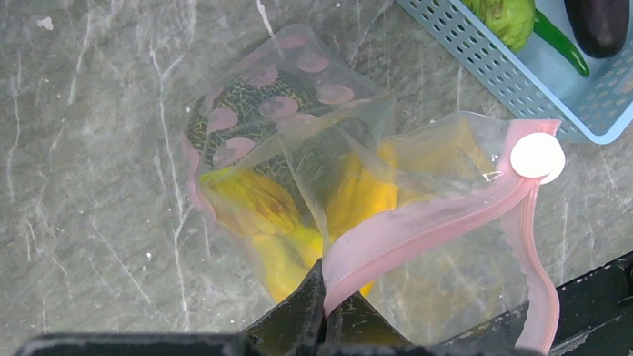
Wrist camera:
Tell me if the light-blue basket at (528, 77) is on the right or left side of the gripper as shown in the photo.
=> Right
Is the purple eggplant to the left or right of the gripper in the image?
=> Right
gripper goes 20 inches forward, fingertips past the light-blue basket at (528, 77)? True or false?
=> True
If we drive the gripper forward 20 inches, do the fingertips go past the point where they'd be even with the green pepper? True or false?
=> True
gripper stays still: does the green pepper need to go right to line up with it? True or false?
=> False
